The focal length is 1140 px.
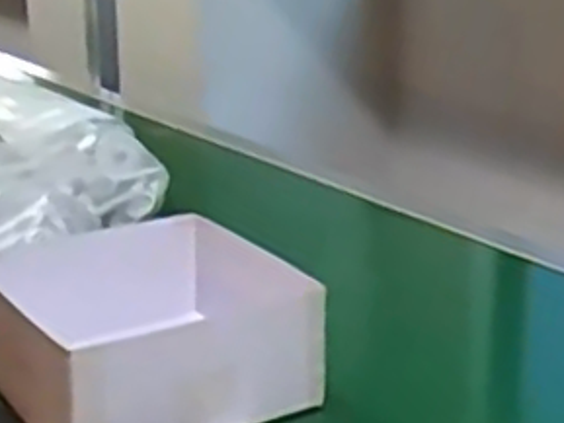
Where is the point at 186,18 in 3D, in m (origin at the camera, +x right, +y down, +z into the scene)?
(-0.173, -0.350, 2.051)

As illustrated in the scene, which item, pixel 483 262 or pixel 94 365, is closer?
pixel 94 365

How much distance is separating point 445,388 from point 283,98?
2.421 ft

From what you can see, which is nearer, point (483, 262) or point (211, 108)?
point (211, 108)

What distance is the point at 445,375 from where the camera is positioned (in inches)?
99.87

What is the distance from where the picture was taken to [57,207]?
3.363 feet

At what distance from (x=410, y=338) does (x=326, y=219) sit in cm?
36.2

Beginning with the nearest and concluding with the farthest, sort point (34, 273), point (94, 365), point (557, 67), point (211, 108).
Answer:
point (94, 365) < point (34, 273) < point (211, 108) < point (557, 67)

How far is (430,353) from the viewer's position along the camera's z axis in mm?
2507

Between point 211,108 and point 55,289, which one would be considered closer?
point 55,289

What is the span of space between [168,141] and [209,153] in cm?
18.9

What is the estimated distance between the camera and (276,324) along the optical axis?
81.4 cm

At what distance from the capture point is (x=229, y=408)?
802 millimetres

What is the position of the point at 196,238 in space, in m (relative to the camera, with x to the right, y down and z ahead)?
(-0.073, 0.023, 0.981)

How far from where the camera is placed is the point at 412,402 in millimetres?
2486

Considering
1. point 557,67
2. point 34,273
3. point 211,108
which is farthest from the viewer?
point 557,67

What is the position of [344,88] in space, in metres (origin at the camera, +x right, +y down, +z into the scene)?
(0.135, -0.266, 2.465)

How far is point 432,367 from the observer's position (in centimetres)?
251.1

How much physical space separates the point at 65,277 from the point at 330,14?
1536 mm

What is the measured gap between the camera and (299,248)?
2257 millimetres

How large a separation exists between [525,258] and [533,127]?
0.987ft

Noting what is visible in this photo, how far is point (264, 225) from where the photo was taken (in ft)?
7.139

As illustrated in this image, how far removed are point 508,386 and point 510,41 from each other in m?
0.780
